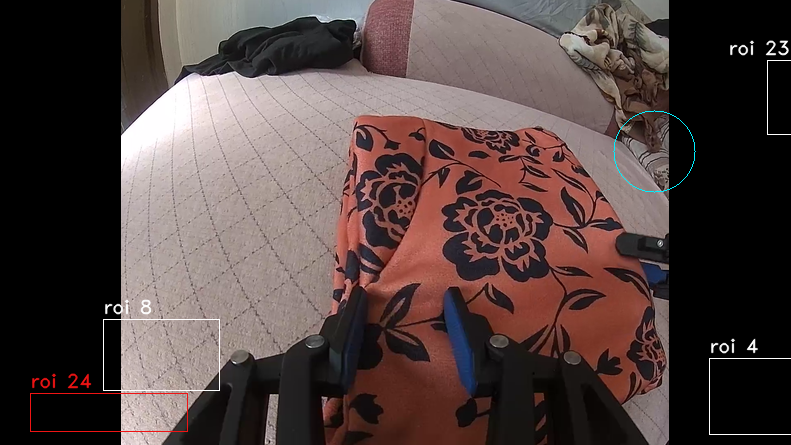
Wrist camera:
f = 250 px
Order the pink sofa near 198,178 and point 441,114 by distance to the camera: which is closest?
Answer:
The pink sofa near 198,178
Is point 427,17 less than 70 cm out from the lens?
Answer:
Yes
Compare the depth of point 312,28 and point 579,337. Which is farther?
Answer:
Point 312,28
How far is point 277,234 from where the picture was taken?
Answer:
Around 17.7 cm
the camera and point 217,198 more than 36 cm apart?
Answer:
No
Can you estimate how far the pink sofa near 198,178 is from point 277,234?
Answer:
Around 13.4 cm
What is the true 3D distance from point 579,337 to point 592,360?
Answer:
Around 1.7 cm
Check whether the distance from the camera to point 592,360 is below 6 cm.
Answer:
No
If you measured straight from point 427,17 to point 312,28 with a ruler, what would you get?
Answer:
Around 24.8 cm
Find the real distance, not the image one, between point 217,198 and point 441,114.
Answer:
Around 31.5 cm
